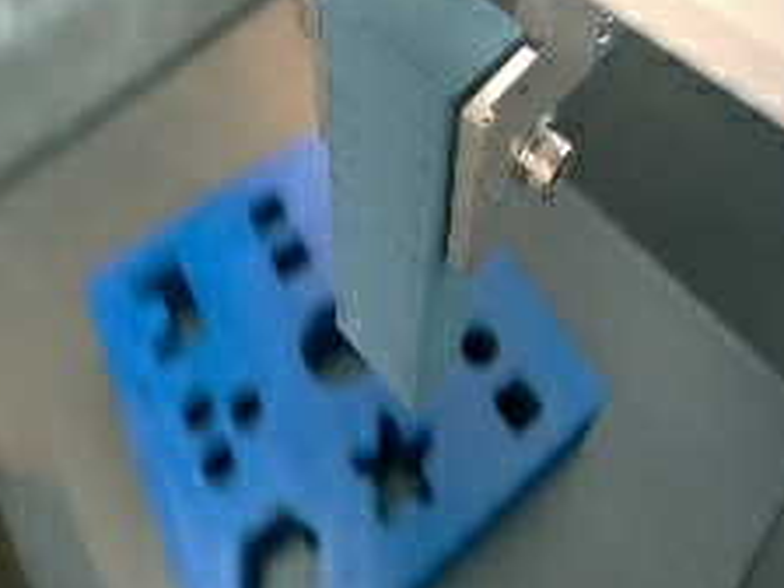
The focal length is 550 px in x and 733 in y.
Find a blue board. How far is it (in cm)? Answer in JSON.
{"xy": [257, 435], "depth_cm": 29.6}
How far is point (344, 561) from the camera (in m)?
0.267
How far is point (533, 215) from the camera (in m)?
0.413
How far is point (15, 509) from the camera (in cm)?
33.4
